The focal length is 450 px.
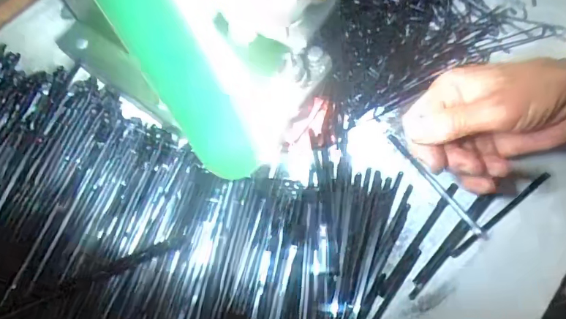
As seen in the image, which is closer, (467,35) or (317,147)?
(317,147)

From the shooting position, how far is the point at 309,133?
357 mm

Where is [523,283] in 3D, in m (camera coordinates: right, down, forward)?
(0.164, 0.085, 0.307)

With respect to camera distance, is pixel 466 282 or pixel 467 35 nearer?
pixel 466 282

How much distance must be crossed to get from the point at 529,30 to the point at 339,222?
24.5cm

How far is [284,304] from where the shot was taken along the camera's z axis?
29.7cm

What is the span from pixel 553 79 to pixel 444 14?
14.8 cm

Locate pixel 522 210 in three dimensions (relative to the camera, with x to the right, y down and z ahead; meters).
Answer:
(0.173, 0.037, 0.324)

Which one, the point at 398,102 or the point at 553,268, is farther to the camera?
the point at 398,102

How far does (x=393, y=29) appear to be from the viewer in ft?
1.27

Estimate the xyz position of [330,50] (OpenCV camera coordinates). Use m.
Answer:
(0.039, -0.090, 0.368)

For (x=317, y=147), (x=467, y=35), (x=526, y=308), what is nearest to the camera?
(x=526, y=308)

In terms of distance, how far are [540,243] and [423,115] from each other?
0.12 meters

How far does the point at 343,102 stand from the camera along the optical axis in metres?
0.36

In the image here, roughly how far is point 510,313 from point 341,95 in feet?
0.65

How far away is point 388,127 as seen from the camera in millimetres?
359

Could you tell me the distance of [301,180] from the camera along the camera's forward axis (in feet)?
1.10

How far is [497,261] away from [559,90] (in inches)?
4.82

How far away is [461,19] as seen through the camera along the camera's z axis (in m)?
0.40

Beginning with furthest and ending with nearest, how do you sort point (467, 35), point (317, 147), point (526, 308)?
point (467, 35) → point (317, 147) → point (526, 308)

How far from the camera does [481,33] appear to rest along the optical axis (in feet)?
1.29

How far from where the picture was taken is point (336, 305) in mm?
297

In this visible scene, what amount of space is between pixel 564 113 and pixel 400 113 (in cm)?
11.8
